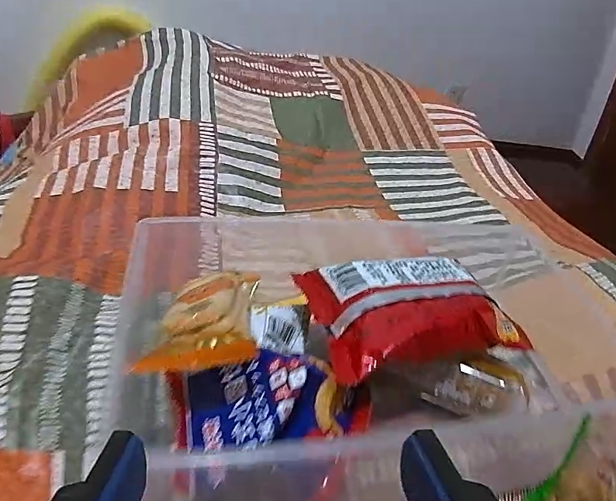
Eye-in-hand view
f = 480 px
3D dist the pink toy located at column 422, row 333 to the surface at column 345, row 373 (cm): No pink toy visible
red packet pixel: column 407, row 312
